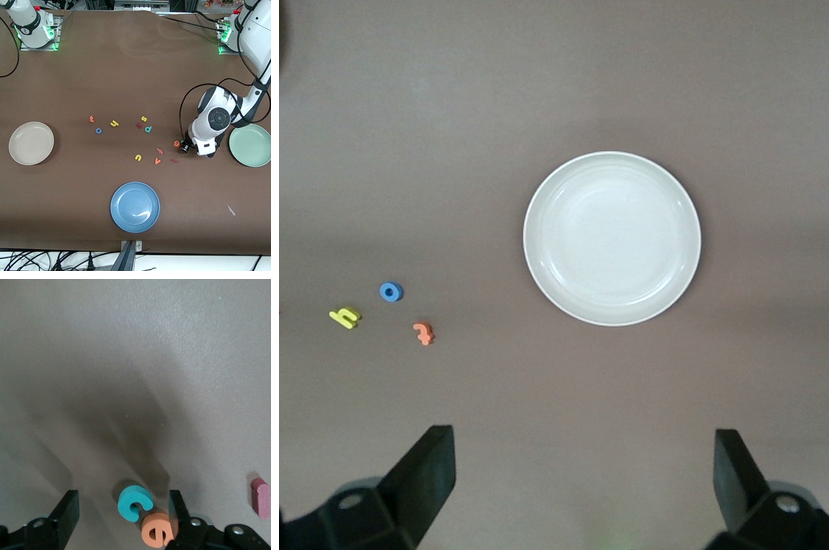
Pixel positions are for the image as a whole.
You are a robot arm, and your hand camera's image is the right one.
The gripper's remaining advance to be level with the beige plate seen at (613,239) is 36 cm.
